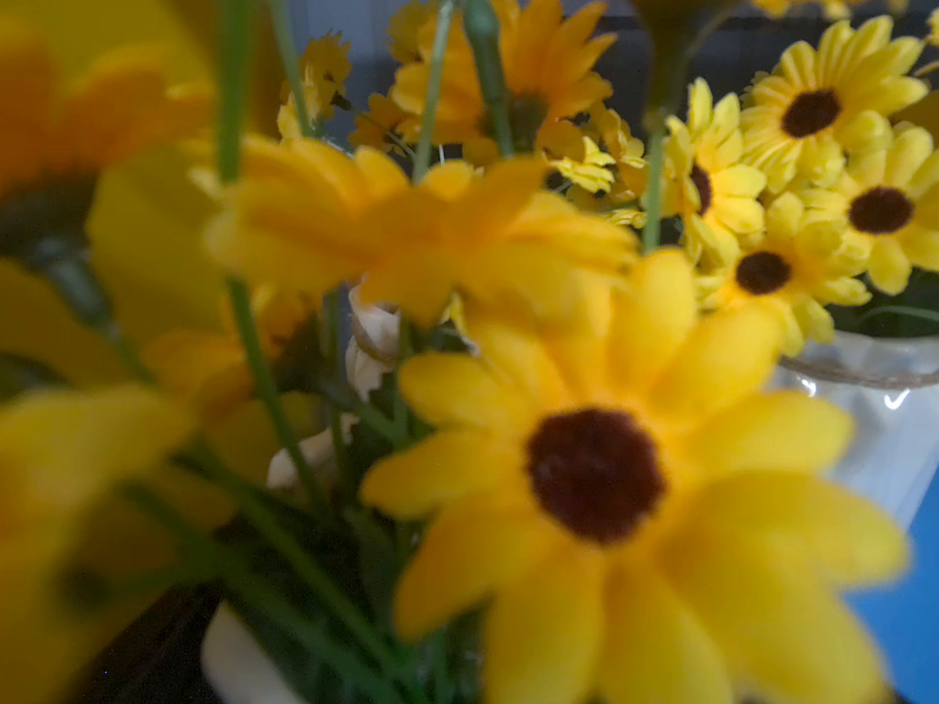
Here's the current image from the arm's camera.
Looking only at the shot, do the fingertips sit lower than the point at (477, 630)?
No.

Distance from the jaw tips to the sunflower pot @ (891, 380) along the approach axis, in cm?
Still 5.4cm.

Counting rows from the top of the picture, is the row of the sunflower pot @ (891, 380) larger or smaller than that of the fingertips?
The row number is smaller for the sunflower pot @ (891, 380).

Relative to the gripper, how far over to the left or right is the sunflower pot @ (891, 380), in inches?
Looks like 5.1in to the right.

